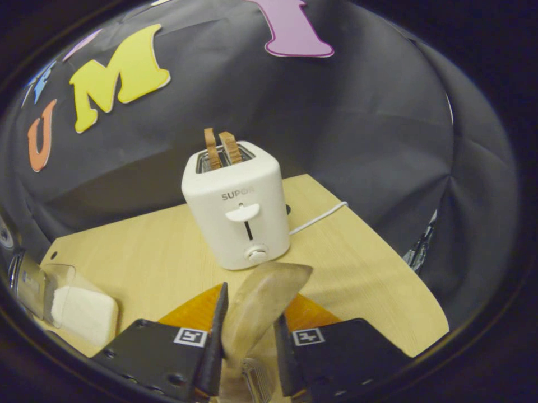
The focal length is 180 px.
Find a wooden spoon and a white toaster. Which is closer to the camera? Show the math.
Wooden spoon: pixel (261, 299), depth ~ 7.4 cm
White toaster: pixel (237, 212), depth ~ 20.5 cm
Compare the depths: 7.4 < 20.5
Closer: wooden spoon
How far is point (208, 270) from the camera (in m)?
0.285
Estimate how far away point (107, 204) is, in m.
0.471
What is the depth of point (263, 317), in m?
0.072
